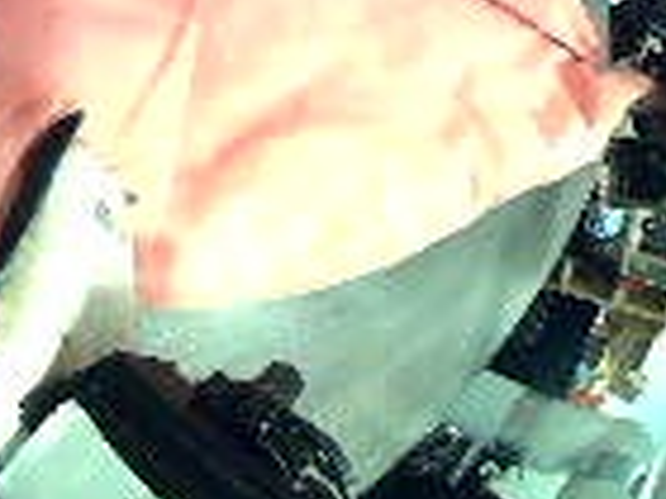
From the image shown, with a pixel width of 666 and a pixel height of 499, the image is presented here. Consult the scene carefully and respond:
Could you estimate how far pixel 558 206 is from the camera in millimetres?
434

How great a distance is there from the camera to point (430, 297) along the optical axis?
25.6 centimetres

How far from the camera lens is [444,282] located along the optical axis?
0.866 ft

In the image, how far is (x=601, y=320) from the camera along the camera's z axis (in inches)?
85.03

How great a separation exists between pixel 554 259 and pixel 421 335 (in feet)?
1.111

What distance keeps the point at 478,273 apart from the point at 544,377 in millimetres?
2803

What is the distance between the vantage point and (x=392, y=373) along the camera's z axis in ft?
0.837

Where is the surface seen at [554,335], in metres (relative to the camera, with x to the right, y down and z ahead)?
(1.560, 0.693, 2.402)

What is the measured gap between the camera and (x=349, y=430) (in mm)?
245

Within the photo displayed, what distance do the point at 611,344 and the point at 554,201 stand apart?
2496 mm

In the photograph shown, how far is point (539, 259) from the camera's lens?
427mm

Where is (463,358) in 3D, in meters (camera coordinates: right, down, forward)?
(0.123, 0.109, 0.340)

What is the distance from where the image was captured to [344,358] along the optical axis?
21.2 cm

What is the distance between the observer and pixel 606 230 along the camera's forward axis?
1470mm

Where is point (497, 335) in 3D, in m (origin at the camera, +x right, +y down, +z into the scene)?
(0.180, 0.102, 0.390)
